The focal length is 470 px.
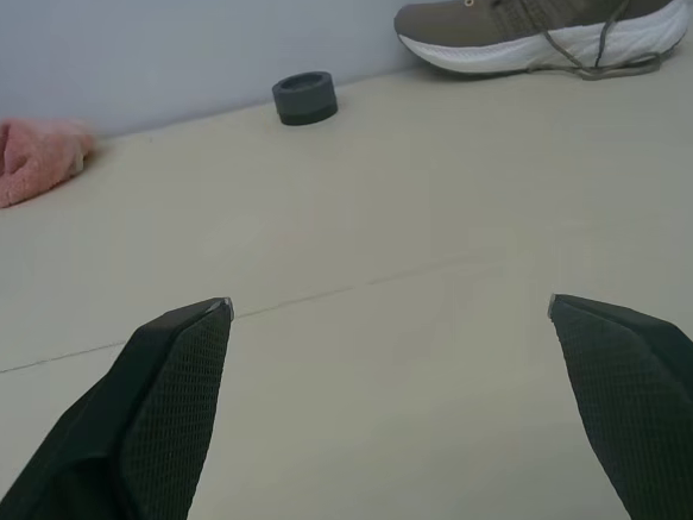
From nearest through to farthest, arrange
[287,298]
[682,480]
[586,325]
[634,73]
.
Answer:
[682,480] < [586,325] < [287,298] < [634,73]

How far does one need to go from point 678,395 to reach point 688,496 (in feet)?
0.044

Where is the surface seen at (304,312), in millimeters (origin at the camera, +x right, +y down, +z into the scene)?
(-21, 27, 245)

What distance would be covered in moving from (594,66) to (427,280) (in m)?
0.340

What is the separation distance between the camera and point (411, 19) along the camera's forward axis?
49.1 centimetres

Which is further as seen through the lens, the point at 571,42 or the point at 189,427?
the point at 571,42

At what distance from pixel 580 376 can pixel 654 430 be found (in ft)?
0.077

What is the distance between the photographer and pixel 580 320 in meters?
0.090

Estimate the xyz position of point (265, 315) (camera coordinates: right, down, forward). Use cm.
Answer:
(-4.2, 3.0, 24.8)

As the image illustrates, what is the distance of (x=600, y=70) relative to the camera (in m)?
0.437

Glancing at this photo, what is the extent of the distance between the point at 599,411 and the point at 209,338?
7.4 cm

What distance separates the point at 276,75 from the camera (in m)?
0.558

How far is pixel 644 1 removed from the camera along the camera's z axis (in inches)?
16.47

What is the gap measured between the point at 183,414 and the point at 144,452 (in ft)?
0.042

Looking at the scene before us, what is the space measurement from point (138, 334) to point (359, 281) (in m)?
0.187

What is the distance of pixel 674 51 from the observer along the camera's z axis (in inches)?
17.96

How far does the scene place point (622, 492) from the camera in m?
0.077

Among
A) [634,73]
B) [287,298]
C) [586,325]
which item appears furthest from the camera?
[634,73]

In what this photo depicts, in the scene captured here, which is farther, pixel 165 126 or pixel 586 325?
pixel 165 126

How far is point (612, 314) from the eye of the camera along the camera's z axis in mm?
80

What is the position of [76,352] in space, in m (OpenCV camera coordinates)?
(-0.147, 0.051, 0.256)

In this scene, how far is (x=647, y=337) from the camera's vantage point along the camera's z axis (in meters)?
0.070
